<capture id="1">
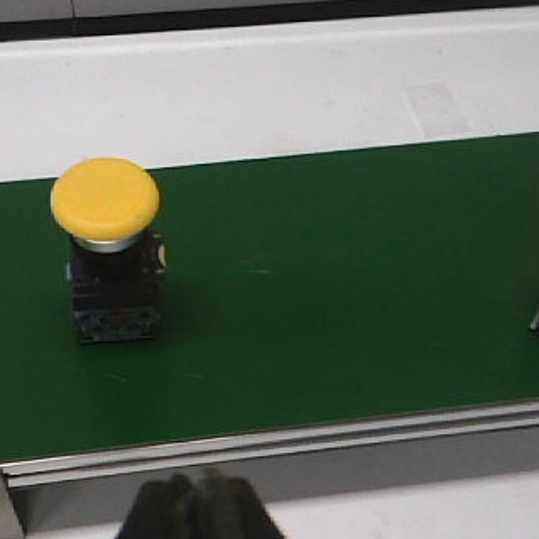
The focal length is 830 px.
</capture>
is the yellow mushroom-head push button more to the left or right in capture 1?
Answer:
Left
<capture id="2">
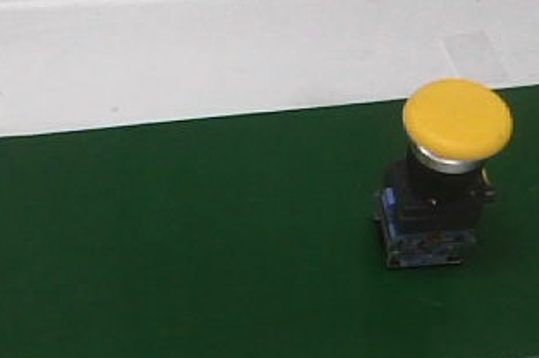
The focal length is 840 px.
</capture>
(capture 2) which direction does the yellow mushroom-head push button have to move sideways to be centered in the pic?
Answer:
Left
